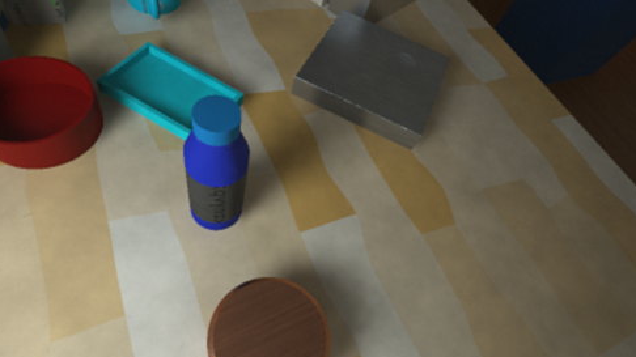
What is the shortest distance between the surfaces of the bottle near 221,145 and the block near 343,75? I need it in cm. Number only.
14.3
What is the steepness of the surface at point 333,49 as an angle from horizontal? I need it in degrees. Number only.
0
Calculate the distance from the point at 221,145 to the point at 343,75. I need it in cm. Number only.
22.9
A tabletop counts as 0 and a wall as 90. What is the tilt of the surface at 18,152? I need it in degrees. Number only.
90
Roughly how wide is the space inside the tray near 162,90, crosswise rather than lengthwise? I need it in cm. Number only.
6.6
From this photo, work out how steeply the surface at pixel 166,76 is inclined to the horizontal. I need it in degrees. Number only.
0
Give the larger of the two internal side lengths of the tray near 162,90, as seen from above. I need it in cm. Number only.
11.2
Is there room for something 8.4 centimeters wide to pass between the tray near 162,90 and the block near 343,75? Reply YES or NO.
NO
